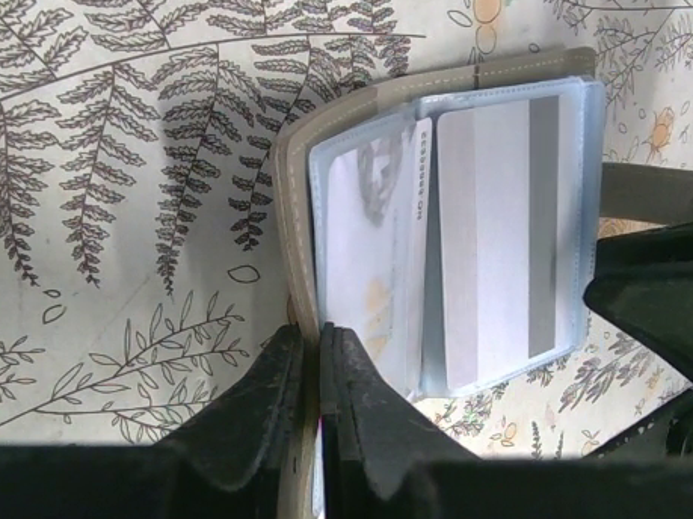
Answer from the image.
[INFO] camera depth of point x=289, y=328: 13.7 cm
[INFO] larger camera distance point x=479, y=376 or point x=6, y=222: Point x=479, y=376
[INFO] point-to-point distance point x=6, y=222–point x=289, y=328: 5.9 cm
